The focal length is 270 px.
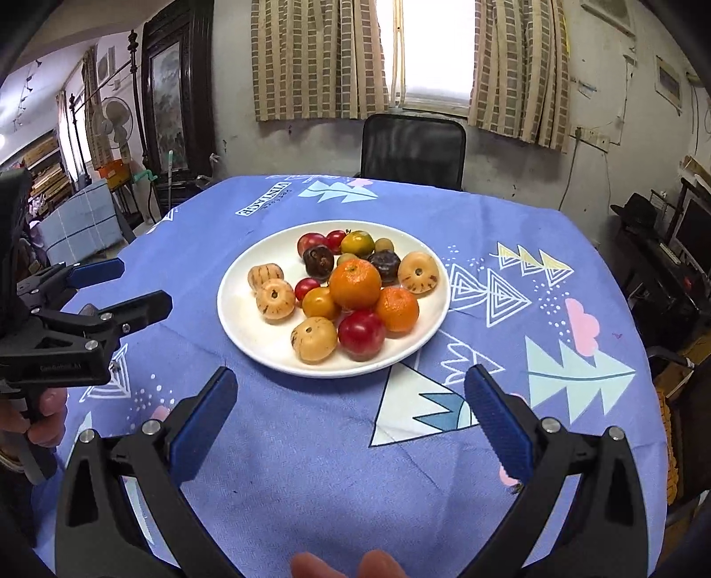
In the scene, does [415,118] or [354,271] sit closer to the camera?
[354,271]

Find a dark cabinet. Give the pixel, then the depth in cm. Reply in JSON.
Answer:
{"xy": [178, 94], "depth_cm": 103.9}

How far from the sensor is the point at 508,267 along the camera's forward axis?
1.125 feet

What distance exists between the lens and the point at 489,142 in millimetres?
1037

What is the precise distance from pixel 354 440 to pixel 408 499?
0.212 ft

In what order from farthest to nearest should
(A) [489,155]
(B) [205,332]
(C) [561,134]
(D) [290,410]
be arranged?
1. (A) [489,155]
2. (C) [561,134]
3. (B) [205,332]
4. (D) [290,410]

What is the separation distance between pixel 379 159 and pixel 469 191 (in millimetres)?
510

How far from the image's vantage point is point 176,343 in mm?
263

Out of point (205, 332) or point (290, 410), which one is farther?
point (205, 332)

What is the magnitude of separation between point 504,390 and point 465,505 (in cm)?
11.4

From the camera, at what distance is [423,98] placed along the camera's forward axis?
39.79 inches

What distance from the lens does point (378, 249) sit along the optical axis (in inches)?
13.66

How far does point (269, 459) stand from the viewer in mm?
177

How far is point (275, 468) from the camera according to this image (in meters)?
0.172

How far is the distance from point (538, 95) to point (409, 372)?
1188 millimetres

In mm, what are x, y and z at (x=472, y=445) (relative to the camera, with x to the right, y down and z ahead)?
(96, 124, 179)

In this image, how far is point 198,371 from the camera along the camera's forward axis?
237mm

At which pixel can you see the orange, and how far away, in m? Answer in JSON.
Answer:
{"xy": [356, 283], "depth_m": 0.234}

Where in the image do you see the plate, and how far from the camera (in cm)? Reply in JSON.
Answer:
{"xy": [262, 338], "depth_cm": 26.4}

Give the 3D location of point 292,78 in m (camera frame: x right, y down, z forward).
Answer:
(-0.291, -1.033, 1.019)
